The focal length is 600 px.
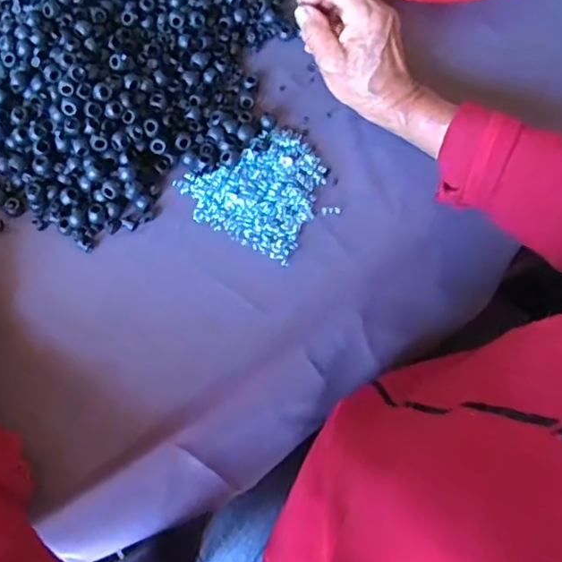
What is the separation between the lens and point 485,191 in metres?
0.457

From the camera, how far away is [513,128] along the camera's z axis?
44.6cm

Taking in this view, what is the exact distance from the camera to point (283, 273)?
46.4 cm

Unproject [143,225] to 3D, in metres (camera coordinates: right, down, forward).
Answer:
(-0.108, -0.043, 0.455)

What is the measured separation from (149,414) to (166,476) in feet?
0.208

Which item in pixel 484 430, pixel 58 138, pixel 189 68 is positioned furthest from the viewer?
pixel 189 68

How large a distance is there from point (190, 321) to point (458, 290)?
249 mm

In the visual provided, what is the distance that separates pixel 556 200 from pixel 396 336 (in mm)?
170

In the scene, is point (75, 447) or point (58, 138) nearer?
point (75, 447)

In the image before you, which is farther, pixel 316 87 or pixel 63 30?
pixel 316 87

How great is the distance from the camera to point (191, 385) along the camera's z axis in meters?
0.442

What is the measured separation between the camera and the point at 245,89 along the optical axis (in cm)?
50.8

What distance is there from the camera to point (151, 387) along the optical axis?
43.0cm

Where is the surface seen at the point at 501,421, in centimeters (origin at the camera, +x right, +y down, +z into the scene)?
(9.6, 6.0, 30.7)

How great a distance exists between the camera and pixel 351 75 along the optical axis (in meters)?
0.460

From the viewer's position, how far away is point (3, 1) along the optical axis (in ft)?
1.507

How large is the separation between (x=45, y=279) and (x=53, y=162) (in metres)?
0.094

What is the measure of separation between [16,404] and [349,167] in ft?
1.027

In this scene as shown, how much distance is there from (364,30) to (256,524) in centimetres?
39.2

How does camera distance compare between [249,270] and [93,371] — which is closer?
[93,371]

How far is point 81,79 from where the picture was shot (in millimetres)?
433

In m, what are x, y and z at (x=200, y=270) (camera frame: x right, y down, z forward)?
(-0.062, -0.009, 0.452)

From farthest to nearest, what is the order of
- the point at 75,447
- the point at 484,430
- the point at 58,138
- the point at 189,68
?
the point at 189,68 → the point at 58,138 → the point at 75,447 → the point at 484,430
